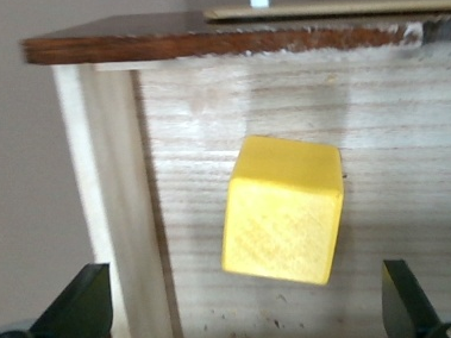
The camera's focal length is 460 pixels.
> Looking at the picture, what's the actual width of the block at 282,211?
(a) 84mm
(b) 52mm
(b)
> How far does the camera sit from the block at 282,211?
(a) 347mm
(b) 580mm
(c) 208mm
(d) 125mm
(c)
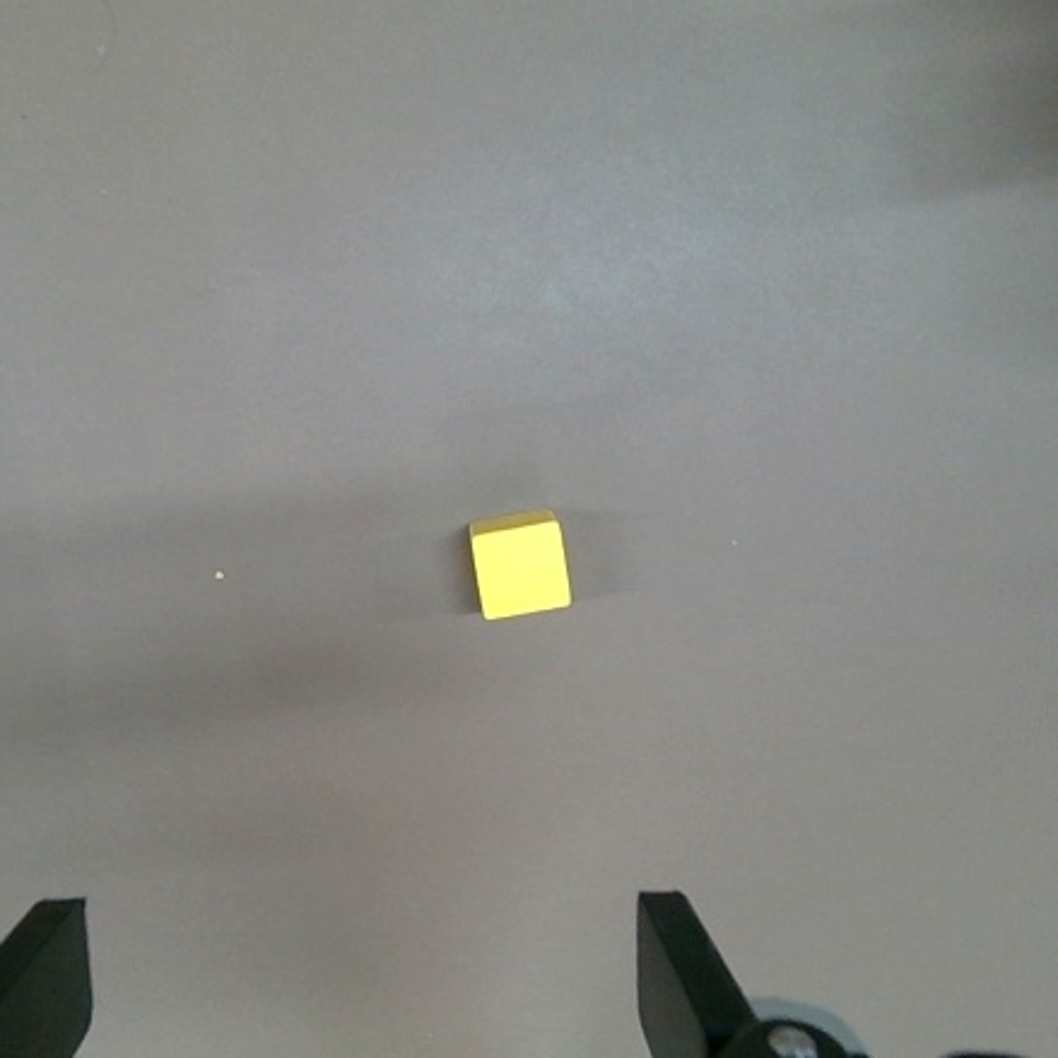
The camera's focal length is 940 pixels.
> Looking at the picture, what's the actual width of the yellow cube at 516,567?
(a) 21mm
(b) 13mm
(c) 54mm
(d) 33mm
(c)
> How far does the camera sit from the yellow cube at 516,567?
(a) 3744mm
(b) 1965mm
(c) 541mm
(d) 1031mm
(c)
